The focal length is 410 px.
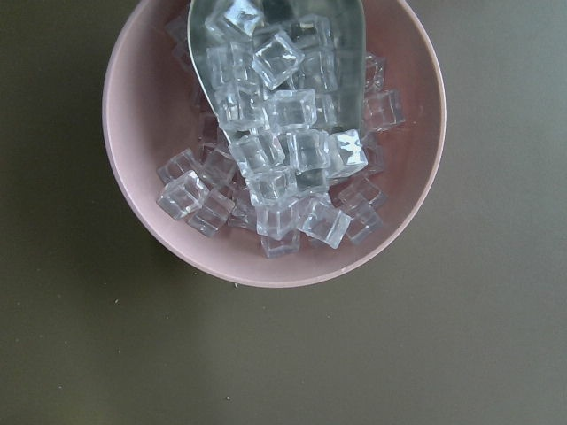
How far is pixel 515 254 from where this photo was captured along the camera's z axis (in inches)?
14.07

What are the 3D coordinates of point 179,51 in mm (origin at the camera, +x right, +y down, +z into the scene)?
(-70, -106, 273)

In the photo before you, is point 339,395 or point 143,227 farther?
point 339,395

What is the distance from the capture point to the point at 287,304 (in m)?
0.348

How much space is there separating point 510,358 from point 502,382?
0.079 feet

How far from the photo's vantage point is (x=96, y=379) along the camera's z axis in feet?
1.121

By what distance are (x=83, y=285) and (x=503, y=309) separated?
35.9 cm

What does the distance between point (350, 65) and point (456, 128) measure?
14.8cm

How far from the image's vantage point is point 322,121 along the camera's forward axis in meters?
0.246

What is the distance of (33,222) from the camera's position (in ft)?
1.068

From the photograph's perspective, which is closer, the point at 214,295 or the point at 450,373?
the point at 214,295

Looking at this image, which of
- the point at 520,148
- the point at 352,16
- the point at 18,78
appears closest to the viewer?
the point at 352,16

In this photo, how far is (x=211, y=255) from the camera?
261 millimetres

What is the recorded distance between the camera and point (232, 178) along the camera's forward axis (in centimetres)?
28.2

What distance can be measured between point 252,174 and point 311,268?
0.230ft

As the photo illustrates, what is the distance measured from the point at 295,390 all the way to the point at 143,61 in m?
0.286

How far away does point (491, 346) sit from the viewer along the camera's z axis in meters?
0.365

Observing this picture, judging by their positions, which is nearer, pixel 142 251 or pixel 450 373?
pixel 142 251

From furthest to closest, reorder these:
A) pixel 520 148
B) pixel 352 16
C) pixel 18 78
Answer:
pixel 520 148 → pixel 18 78 → pixel 352 16

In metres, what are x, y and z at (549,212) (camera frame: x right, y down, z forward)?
(0.231, 0.002, 0.356)

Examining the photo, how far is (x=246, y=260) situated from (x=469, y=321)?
0.714 feet

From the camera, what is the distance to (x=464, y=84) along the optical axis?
0.339m

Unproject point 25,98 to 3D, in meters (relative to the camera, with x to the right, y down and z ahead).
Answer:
(-0.201, -0.087, 0.316)
